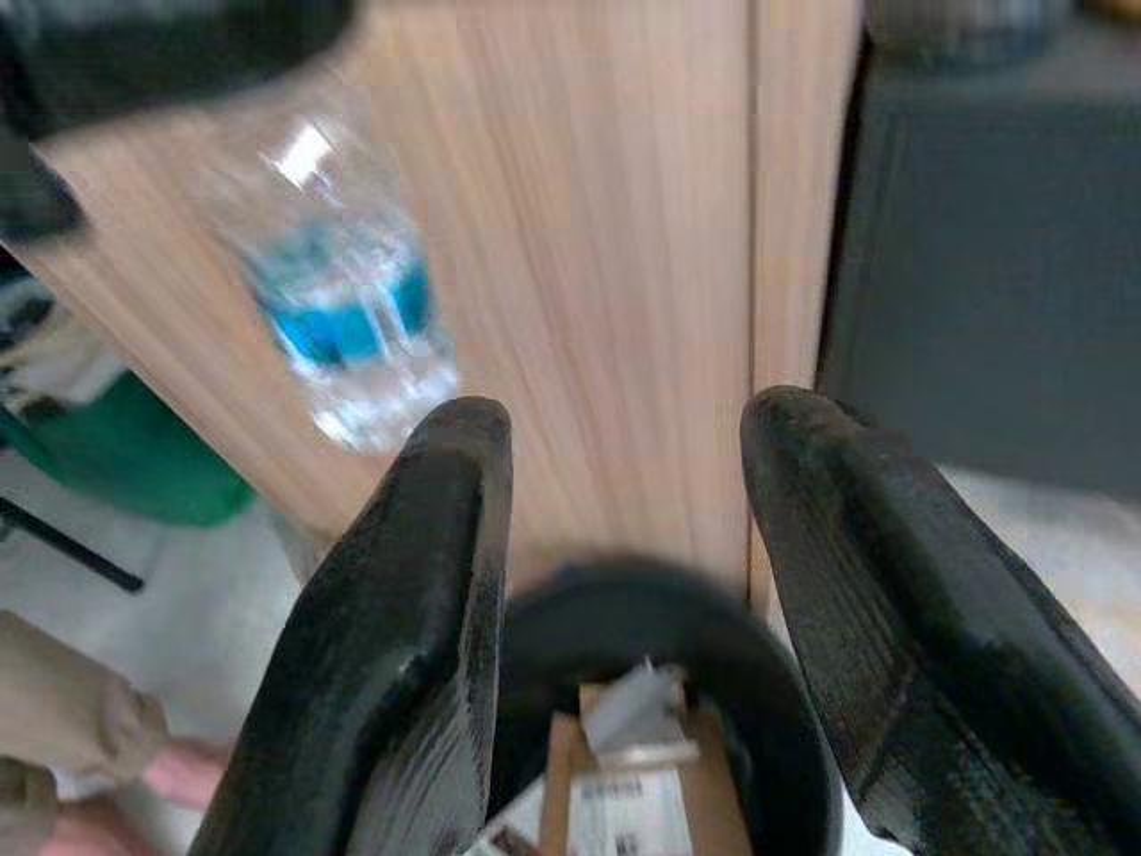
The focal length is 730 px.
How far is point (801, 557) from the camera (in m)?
0.079
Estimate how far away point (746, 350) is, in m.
0.326
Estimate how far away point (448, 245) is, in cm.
32.1
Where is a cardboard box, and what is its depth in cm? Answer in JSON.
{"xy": [660, 810], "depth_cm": 54.9}
